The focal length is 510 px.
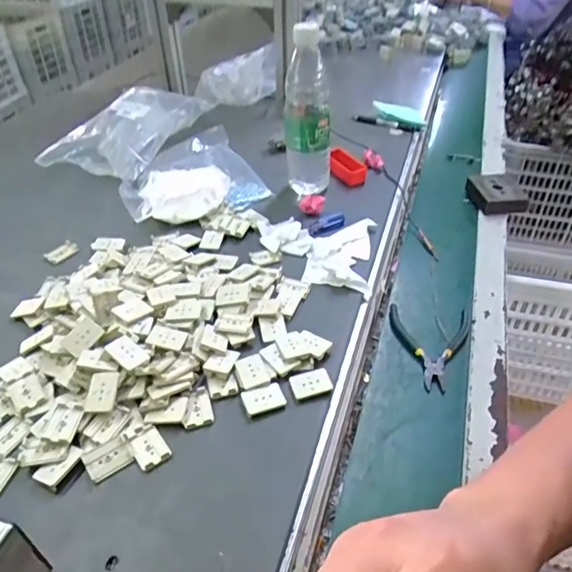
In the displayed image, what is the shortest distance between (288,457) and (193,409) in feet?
0.32

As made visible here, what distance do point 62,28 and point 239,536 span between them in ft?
7.87

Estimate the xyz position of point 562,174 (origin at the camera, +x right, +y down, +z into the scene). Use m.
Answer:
(0.706, -0.285, 1.301)

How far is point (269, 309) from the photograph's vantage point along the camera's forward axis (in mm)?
554

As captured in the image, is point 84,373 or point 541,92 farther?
point 541,92

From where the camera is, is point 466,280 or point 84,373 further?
point 466,280

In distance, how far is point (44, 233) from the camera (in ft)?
2.32

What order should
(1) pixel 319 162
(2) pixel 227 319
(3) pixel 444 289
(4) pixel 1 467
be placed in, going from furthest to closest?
(1) pixel 319 162, (3) pixel 444 289, (2) pixel 227 319, (4) pixel 1 467

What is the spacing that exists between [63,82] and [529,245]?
2.00 meters

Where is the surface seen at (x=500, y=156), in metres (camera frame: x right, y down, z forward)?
(0.385, -0.232, 0.914)

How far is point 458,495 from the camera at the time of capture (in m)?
0.27

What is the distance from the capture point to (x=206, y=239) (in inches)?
26.22

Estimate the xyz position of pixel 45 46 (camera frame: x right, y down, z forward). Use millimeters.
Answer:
(-995, -989, 2109)

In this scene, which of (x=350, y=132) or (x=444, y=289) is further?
(x=350, y=132)

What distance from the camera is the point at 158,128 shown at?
2.702ft

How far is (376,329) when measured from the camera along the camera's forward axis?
60.4 cm

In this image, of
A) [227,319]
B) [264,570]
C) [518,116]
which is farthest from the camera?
[518,116]

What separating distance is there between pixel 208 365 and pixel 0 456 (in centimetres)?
19.5

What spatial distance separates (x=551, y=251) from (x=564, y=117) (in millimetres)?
350

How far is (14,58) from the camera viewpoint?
2024 millimetres

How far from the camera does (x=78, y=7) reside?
217.5 cm

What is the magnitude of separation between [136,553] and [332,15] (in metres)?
1.22

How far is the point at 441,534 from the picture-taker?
204 mm
